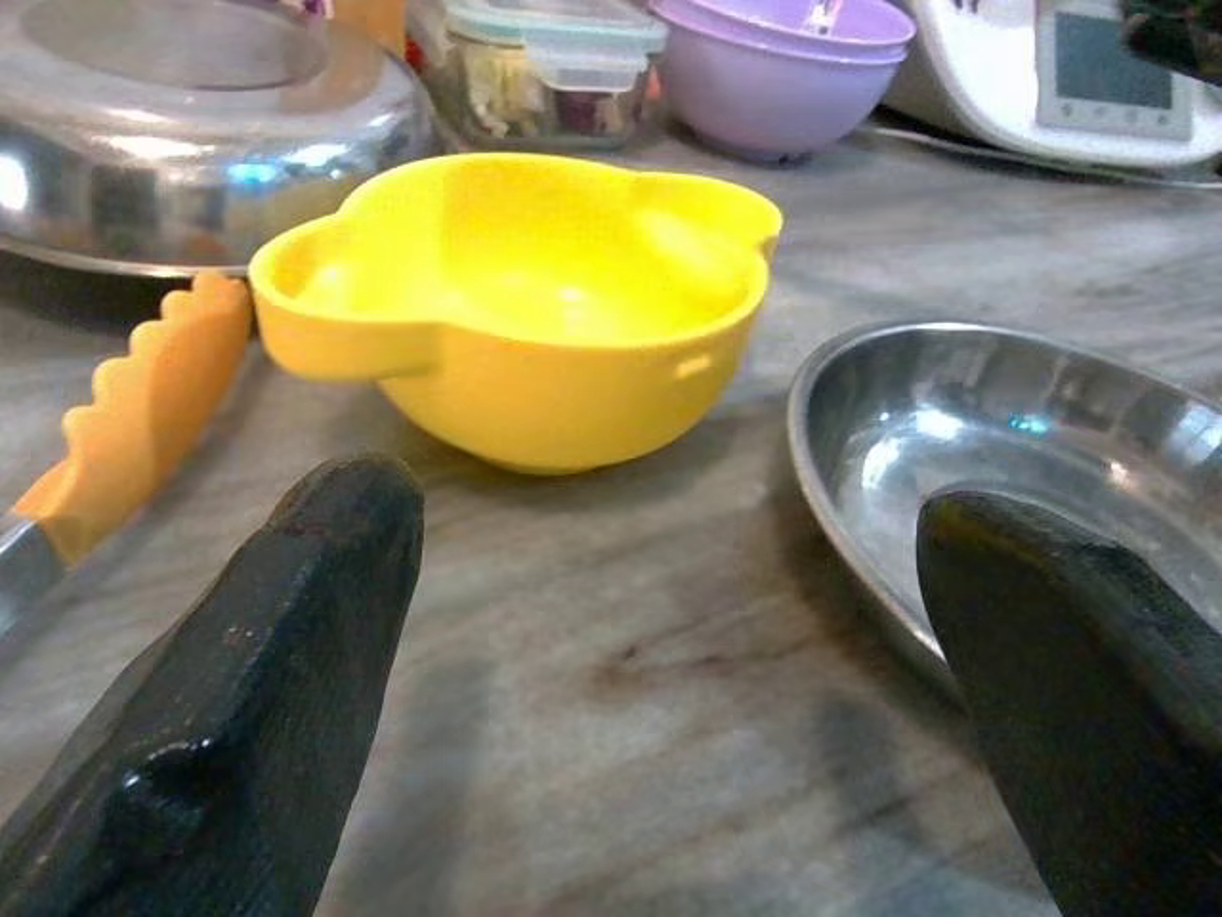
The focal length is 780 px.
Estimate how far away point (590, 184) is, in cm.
23.7
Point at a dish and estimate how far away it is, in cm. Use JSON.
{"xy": [1012, 440], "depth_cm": 22.2}
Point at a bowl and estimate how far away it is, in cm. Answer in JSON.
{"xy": [518, 308], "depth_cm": 23.6}
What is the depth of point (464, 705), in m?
0.140
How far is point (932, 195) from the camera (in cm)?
40.3
